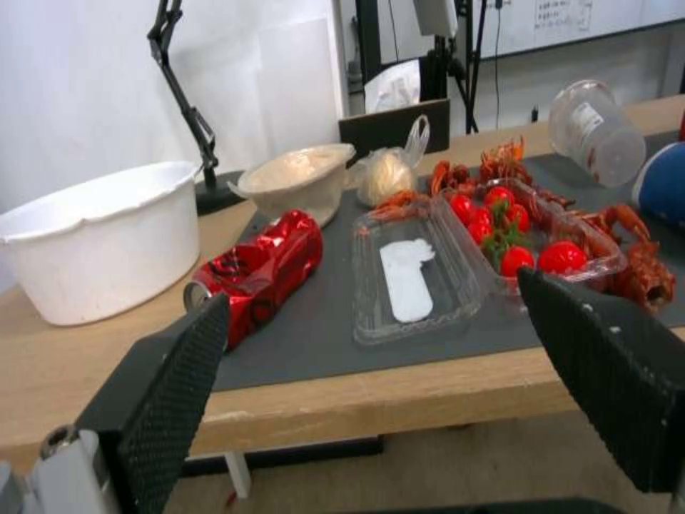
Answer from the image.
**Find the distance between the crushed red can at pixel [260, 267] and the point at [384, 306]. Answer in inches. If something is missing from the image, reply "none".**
4.7 inches

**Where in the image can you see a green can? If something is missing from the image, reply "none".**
none

